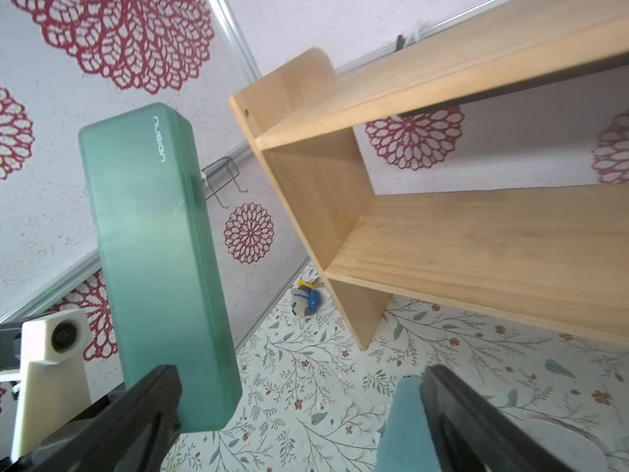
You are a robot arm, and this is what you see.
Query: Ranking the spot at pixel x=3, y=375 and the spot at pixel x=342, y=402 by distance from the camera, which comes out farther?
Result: the spot at pixel x=342, y=402
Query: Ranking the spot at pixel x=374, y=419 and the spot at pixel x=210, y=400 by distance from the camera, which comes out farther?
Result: the spot at pixel x=374, y=419
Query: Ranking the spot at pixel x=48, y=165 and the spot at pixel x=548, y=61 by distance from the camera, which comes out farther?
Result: the spot at pixel x=48, y=165
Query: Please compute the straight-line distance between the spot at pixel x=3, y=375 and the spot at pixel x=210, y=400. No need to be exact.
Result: 15 centimetres
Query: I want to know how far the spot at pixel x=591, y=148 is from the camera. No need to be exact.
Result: It's 44 centimetres away.
